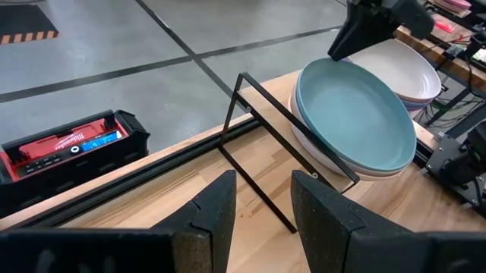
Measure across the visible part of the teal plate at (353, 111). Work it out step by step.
Real size ≈ 18.3 cm
Edge pixels: (305, 67), (408, 163)
Apparent size = √((408 − 305)² + (163 − 67)²) = 141 px
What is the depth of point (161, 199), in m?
0.38
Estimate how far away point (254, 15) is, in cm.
319.7
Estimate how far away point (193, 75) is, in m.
2.03
